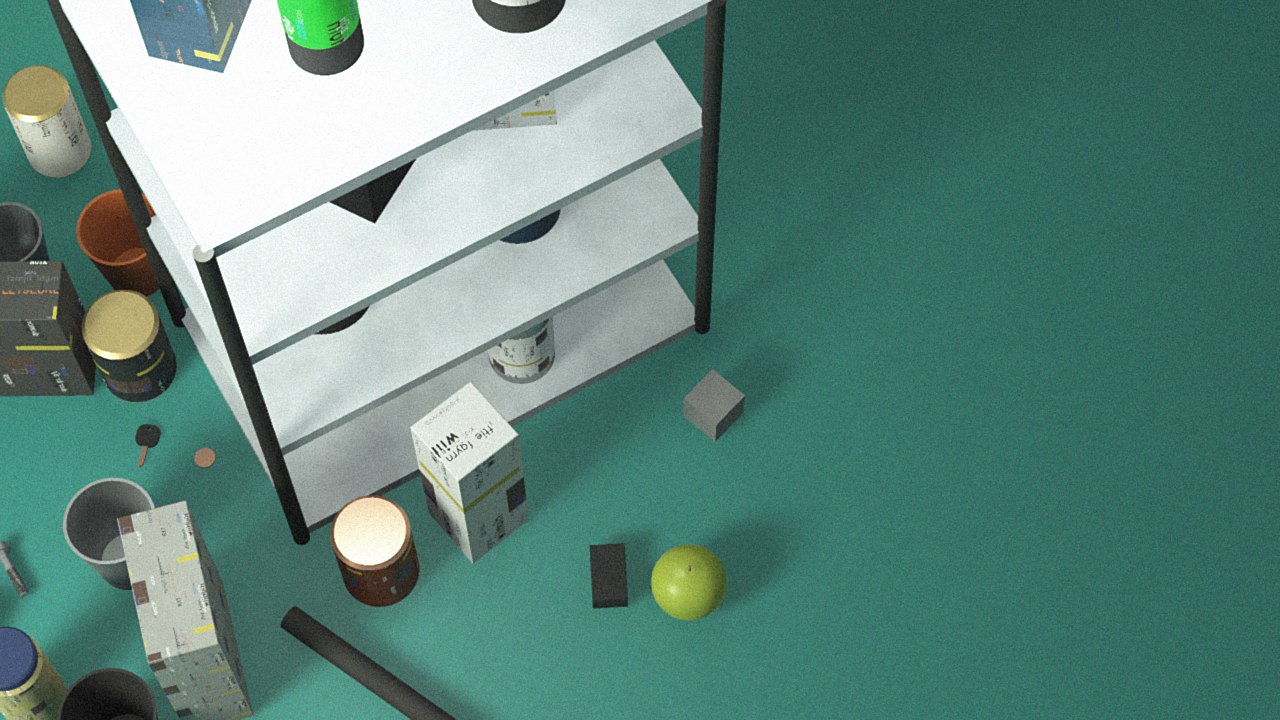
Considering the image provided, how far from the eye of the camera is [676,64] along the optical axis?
268.8 cm

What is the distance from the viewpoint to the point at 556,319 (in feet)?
8.349

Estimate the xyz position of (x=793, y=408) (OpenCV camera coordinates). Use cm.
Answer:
(15.2, 4.8, 252.2)

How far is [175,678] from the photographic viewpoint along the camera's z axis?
7.357ft

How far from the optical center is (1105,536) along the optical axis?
2464 millimetres

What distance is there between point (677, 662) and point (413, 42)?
709mm

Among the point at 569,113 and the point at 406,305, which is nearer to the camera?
the point at 569,113

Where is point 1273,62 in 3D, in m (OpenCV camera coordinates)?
(0.667, -0.313, 2.687)

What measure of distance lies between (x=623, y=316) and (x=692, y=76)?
0.298m

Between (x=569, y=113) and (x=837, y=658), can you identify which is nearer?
(x=569, y=113)

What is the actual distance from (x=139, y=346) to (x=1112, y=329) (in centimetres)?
95.9

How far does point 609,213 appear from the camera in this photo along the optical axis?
7.790 feet

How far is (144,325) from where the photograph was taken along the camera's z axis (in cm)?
244.0

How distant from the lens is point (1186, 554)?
2456 millimetres

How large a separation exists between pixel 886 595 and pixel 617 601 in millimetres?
258

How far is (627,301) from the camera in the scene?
2.553 metres

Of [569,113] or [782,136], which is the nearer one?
[569,113]
